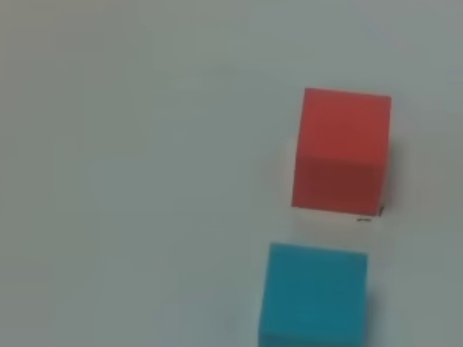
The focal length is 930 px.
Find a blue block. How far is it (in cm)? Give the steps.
Location: (312, 318)
Opposite edges: (263, 307), (364, 319)
Size in the image = sqrt((364 - 263)^2 + (319 - 307)^2) = 102 px
Physical size ≈ 4.0 cm
Depth = focal length * physical size / size in the image = 930 * 4.0 / 102 = 36.5 cm
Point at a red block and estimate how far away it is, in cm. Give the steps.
Location: (343, 140)
Opposite edges: (336, 210), (348, 94)
Size in the image = sqrt((348 - 336)^2 + (210 - 94)^2) = 117 px
Physical size ≈ 5.4 cm
Depth = focal length * physical size / size in the image = 930 * 5.4 / 117 = 42.9 cm
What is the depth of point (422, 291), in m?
0.420
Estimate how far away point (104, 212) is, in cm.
43.9
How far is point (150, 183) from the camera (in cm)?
44.9
